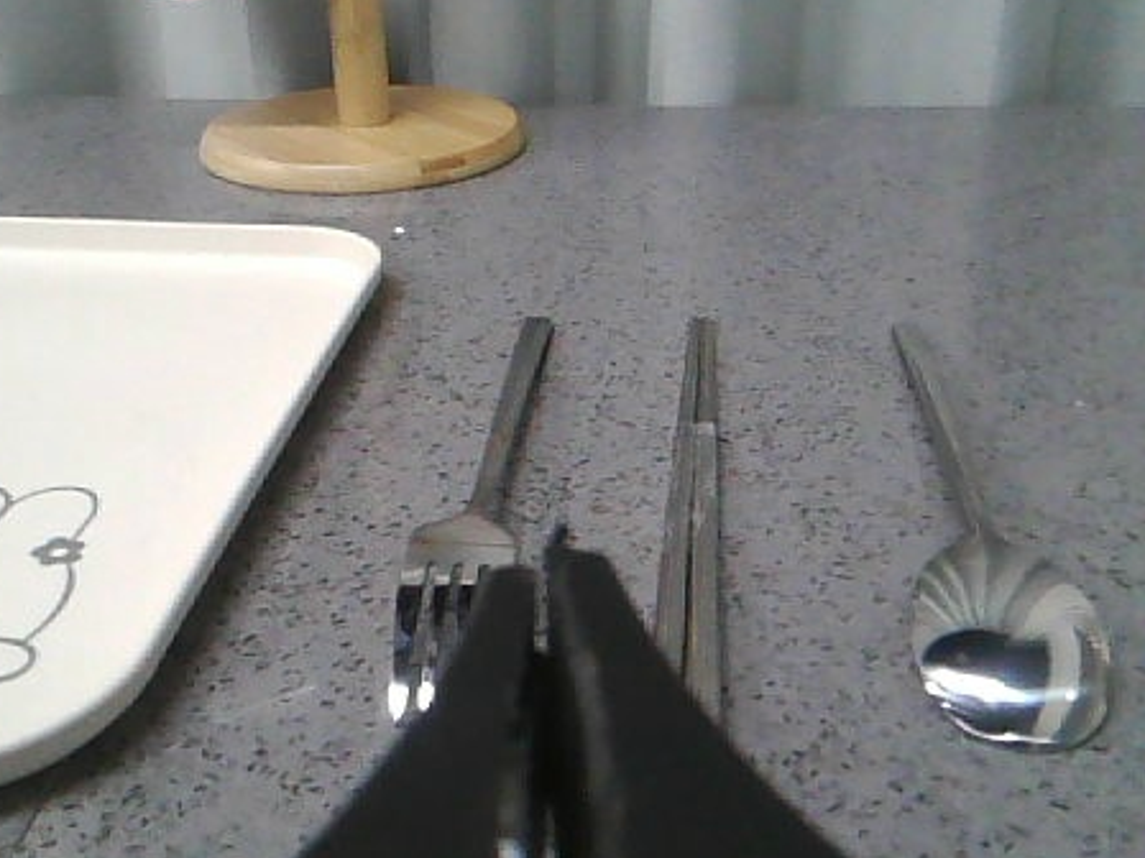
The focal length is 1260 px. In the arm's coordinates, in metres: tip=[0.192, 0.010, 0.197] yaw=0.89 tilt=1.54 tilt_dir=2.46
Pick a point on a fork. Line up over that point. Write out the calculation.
Fork: at (471, 532)
Where the gripper would land: below the image
Error right in the image ≈ -0.018 m
Error up in the image ≈ 0.136 m
Image right, in the arm's axes = (cos(yaw), sin(yaw)) = (cos(0.89), sin(0.89)) = (0.629, 0.777)
Image up, in the arm's axes = (-sin(yaw), cos(yaw)) = (-0.777, 0.629)
Move = error right * image right + error up * image up = -0.018 * (0.629, 0.777) + 0.136 * (-0.777, 0.629) = (-0.117, 0.072) m
New position = tip + move = (0.192, 0.010) + (-0.117, 0.072) = (0.075, 0.082) m
Distance to move = sqrt((-0.117)^2 + 0.072^2) = 0.137 m
Lined up before the move (within 0.02 m)? 0.137 >= 0.02, so no
